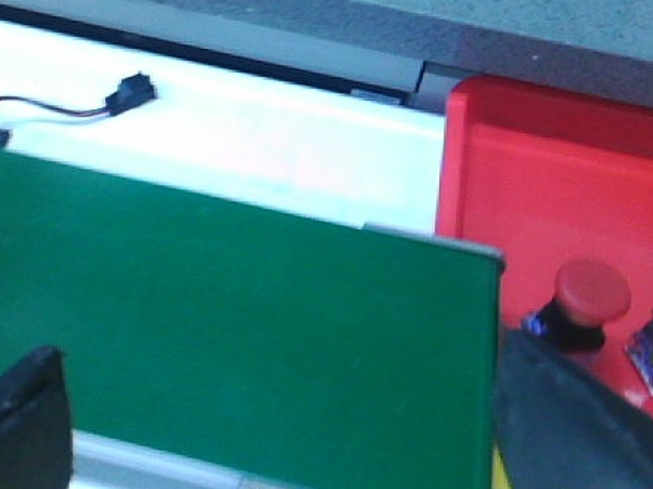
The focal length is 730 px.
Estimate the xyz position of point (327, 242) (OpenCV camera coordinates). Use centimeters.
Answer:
(0.0, -0.1, 39.7)

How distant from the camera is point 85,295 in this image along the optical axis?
0.362m

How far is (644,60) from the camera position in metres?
0.476

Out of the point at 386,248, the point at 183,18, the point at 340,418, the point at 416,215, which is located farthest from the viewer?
the point at 183,18

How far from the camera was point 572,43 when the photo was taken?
476 millimetres

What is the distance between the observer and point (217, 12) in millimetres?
508

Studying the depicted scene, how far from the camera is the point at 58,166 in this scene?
402mm

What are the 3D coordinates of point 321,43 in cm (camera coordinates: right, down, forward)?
(-0.4, -15.0, 53.8)

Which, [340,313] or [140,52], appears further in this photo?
[140,52]

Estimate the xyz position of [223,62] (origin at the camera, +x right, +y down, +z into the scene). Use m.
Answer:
(-0.083, -0.146, 0.575)

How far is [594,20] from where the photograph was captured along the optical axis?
49.3cm

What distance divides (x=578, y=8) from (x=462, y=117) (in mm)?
103

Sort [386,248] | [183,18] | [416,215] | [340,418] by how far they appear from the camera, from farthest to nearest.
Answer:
[183,18] > [416,215] > [386,248] > [340,418]

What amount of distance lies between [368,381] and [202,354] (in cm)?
8.1

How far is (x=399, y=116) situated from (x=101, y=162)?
0.224 metres

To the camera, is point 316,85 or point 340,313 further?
point 316,85

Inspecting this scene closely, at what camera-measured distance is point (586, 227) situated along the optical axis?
0.513 metres

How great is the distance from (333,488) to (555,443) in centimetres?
24.7

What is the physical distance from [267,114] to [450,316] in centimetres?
23.3

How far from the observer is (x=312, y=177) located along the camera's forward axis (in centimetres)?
51.3

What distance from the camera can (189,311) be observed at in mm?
365

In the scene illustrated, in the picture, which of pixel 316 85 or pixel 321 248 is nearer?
pixel 321 248

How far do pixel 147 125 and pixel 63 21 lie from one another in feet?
0.424
